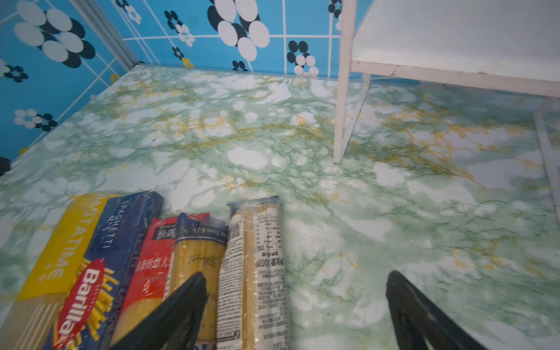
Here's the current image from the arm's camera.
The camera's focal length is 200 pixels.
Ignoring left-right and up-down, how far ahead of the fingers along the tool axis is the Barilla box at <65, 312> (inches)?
2.7 inches
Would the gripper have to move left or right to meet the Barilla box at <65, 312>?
left
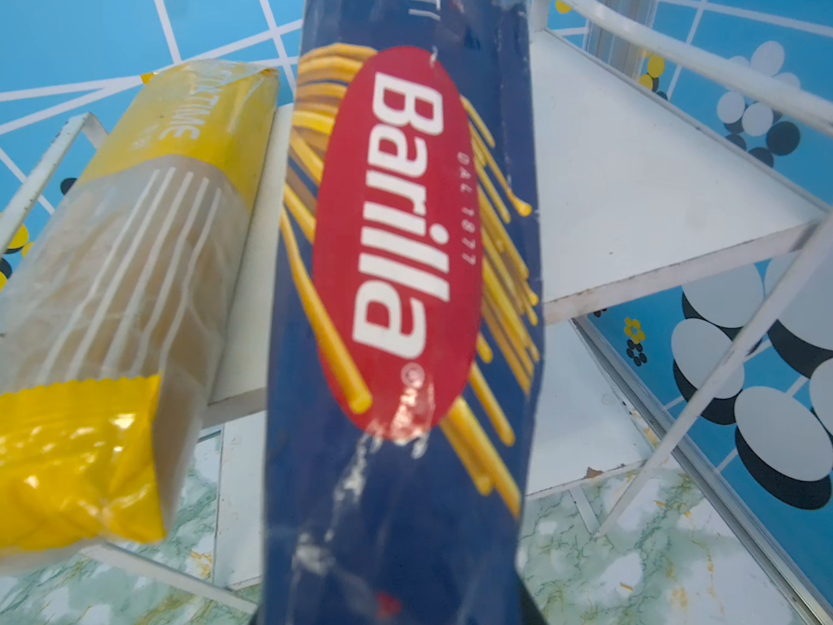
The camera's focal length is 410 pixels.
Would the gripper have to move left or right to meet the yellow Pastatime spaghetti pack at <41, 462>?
left
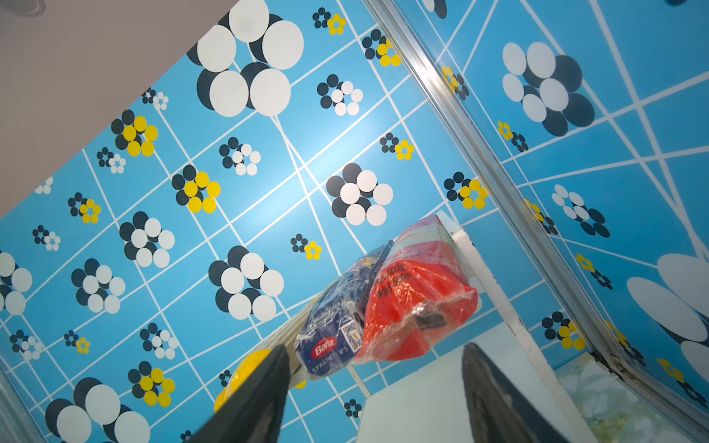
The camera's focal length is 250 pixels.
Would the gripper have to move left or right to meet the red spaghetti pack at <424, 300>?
right
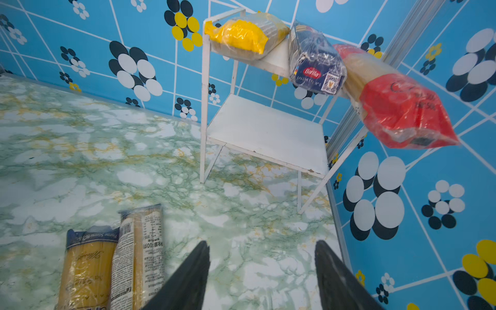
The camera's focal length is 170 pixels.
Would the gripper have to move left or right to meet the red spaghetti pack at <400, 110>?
right
